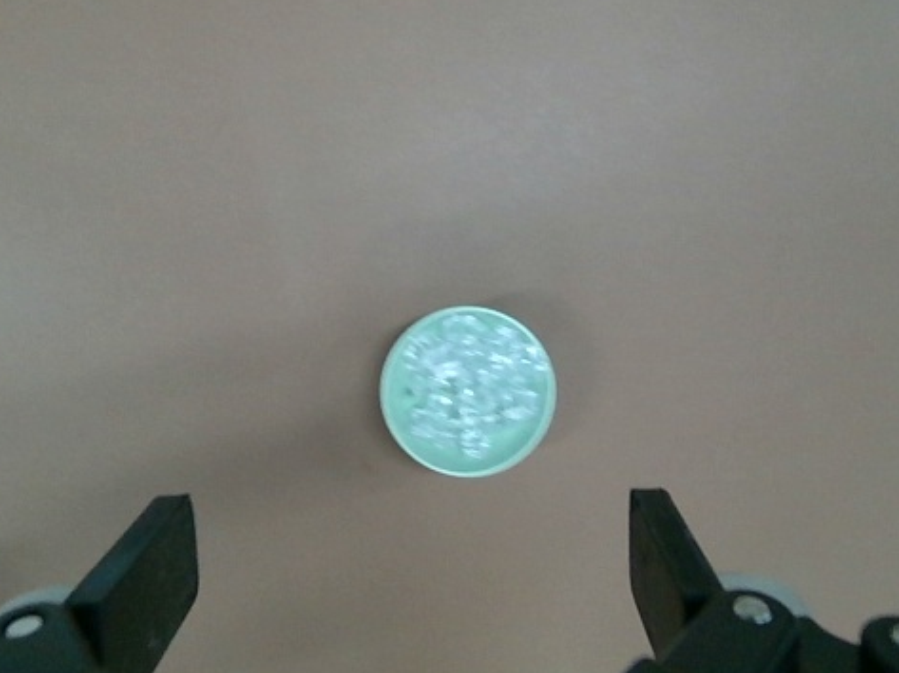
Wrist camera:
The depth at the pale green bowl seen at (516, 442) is 23.1 inches.
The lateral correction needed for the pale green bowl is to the right.
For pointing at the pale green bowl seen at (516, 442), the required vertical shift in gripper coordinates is down.
